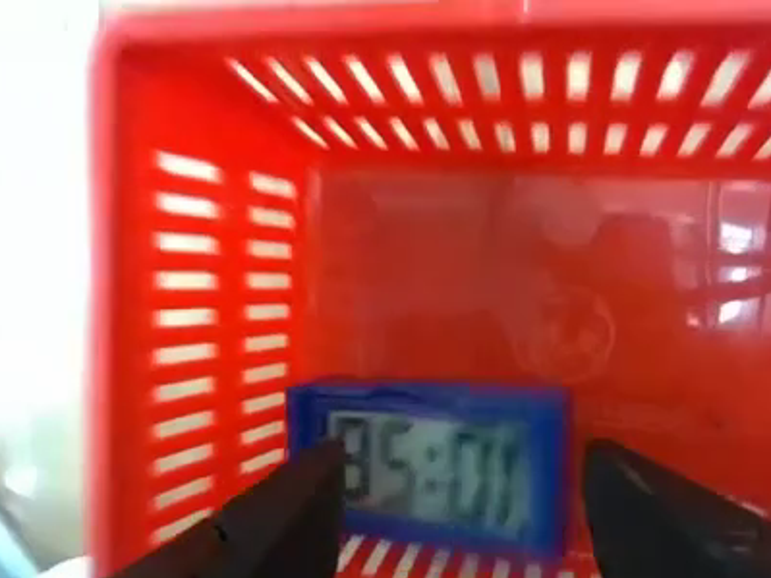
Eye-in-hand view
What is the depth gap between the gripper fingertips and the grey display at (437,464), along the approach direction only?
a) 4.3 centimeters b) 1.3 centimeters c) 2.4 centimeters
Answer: c
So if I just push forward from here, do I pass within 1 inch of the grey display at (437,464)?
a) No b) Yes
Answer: b
